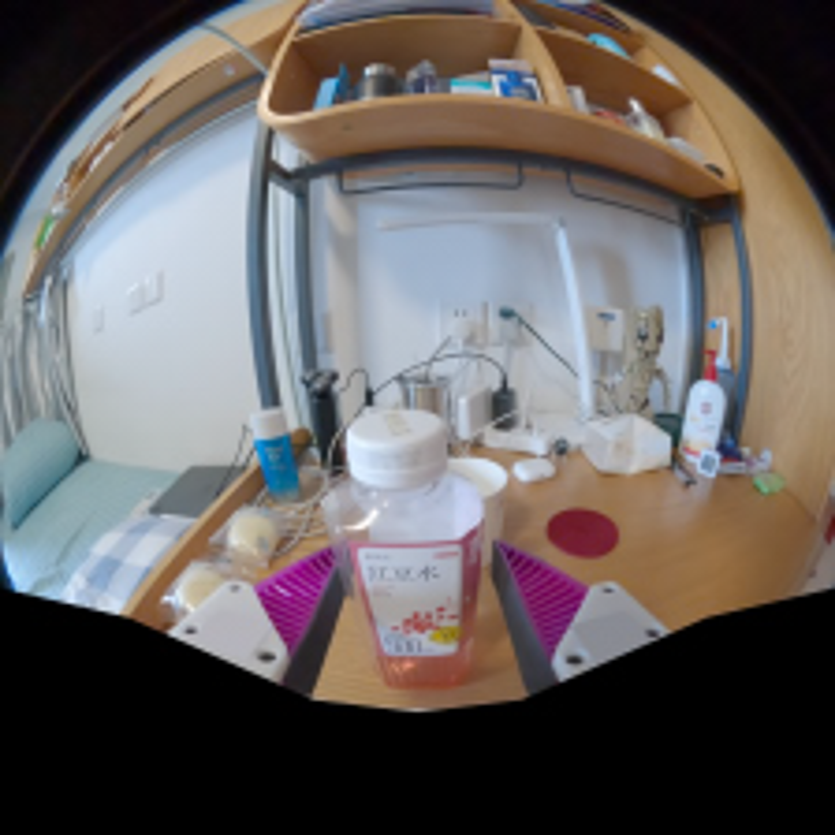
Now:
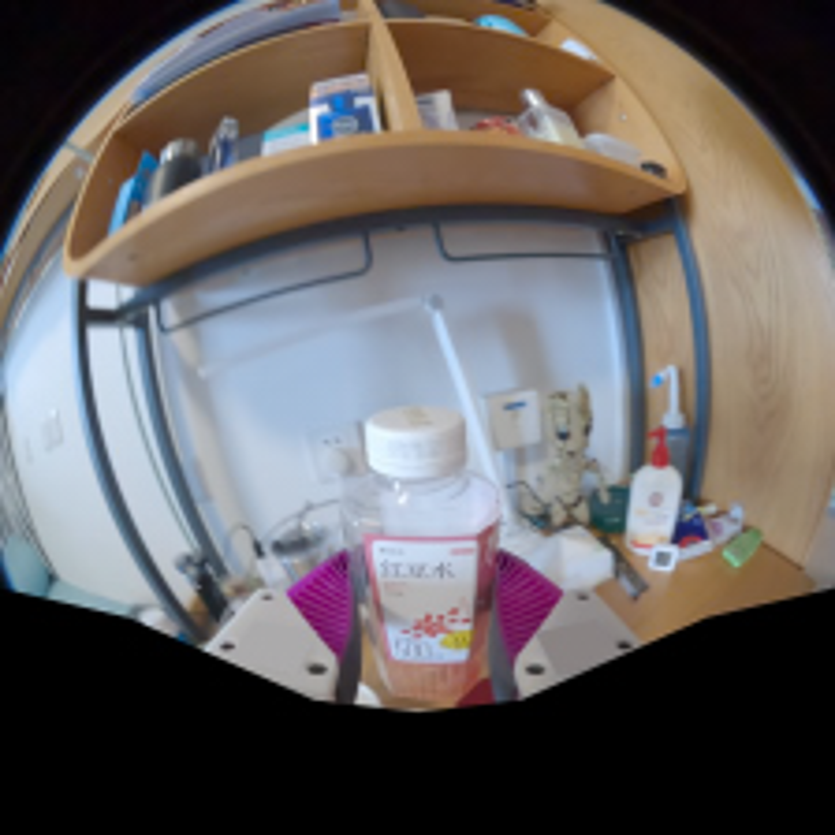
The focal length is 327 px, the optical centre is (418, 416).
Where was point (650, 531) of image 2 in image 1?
[700, 438]
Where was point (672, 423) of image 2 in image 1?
[722, 363]
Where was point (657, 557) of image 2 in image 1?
[704, 461]
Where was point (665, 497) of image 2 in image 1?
[713, 408]
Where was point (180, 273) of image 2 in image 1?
[367, 154]
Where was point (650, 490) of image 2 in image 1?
[702, 399]
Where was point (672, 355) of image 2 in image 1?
[726, 314]
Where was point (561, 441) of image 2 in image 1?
[640, 341]
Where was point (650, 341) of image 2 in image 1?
[711, 303]
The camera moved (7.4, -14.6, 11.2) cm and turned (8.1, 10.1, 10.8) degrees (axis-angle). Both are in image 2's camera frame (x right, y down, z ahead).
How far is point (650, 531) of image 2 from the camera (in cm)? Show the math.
Match in image 1: (700, 438)
Lens distortion: too large to triangulate
Estimated depth ≈ 34.4 cm
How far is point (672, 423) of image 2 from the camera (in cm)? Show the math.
Match in image 1: (722, 363)
Lens distortion: too large to triangulate
Estimated depth ≈ 39.3 cm
